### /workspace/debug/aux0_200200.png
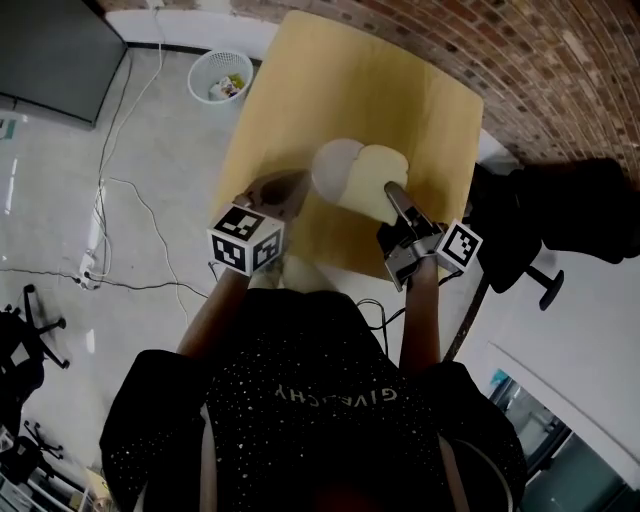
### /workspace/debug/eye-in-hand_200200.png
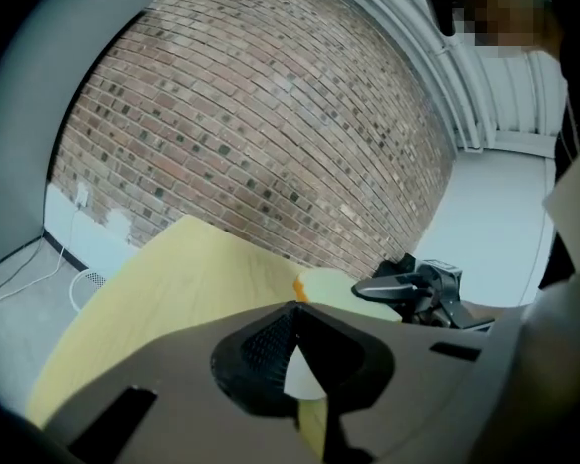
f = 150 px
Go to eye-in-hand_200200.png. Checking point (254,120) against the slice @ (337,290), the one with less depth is the slice @ (337,290).
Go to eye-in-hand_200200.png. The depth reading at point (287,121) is 606 mm.
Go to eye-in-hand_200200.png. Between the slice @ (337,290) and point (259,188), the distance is 601 mm.
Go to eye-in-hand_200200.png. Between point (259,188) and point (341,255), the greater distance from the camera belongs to point (341,255).
